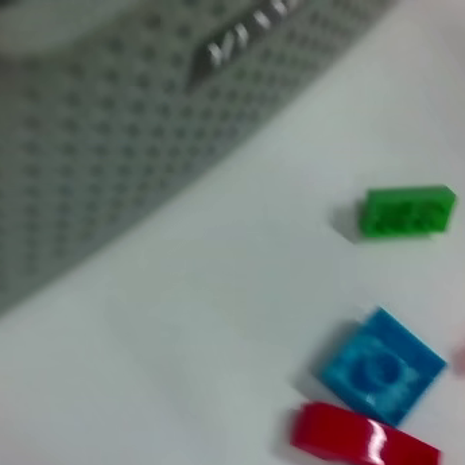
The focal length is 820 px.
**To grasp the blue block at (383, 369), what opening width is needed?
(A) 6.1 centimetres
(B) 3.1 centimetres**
(B)

